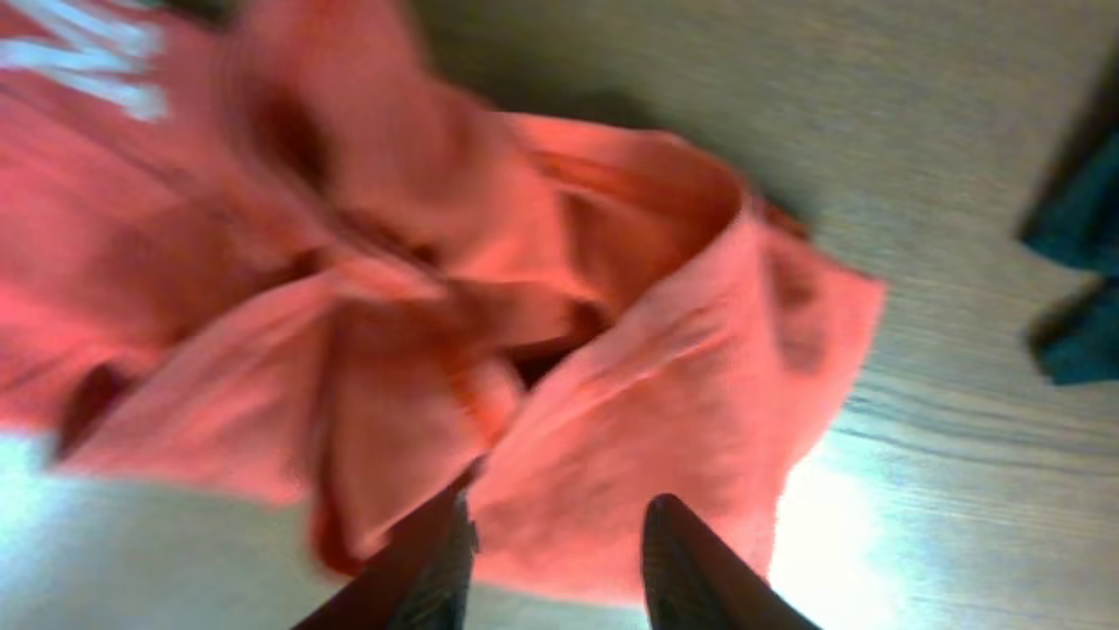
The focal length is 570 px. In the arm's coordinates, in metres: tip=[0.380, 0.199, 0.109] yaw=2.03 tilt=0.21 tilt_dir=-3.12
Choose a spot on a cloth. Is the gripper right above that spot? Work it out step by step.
Cloth: pixel (359, 282)
Spot straight below the gripper: (537, 404)
Offset right in the image ≈ -0.045 m
Offset up in the image ≈ 0.030 m
Image right, in the arm's axes = (cos(yaw), sin(yaw)) = (cos(2.03), sin(2.03)) = (-0.443, 0.896)
Image up, in the arm's axes = (-sin(yaw), cos(yaw)) = (-0.896, -0.443)
Move = offset right × image right + offset up × image up = -0.045 × (-0.443, 0.896) + 0.030 × (-0.896, -0.443) = (-0.007, -0.054) m
Target = tip + move = (0.380, 0.199) + (-0.007, -0.054) = (0.373, 0.145) m
Length of the move = √((-0.007)² + (-0.054)²) = 0.054 m
Lined up (within 0.02 m)? 0.054 ≥ 0.02, so no
